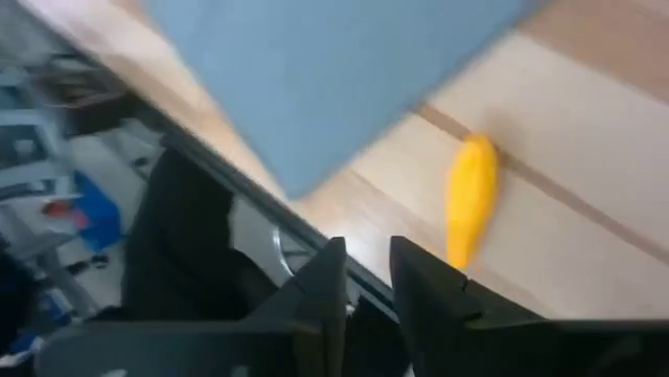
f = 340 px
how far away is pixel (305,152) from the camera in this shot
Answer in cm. 18.9 cm
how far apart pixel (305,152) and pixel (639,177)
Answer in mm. 142 mm
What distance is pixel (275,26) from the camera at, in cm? 16.6 cm
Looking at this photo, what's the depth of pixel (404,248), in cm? 9.5 cm
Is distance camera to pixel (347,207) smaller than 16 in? yep
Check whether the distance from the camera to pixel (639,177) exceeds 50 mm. yep
